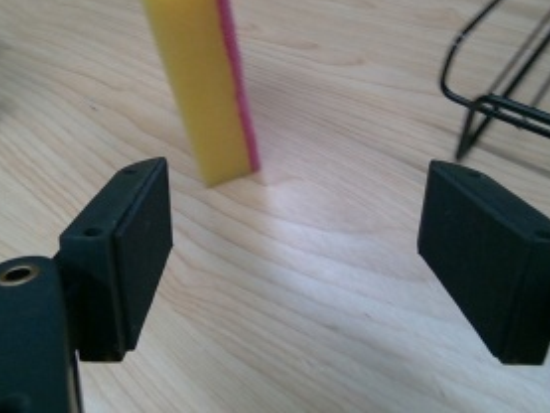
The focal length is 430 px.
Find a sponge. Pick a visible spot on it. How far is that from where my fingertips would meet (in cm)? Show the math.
Where the fingertips would meet: at (295, 199), depth: about 11.2 cm
Sponge: at (199, 56), depth: about 16.0 cm
Ahead = object depth - fingertip depth = 16.0 - 11.2 = 4.8 cm
Right of the fingertips: about -3.2 cm
Down from the fingertips: about -5.0 cm
Straight-line distance = sqrt(ahead^2 + right^2 + down^2) = sqrt(4.8^2 + (-3.2)^2 + (-5.0)^2) = 7.6 cm
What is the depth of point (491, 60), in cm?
25.1
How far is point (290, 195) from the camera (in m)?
0.208
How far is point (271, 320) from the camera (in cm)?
17.2
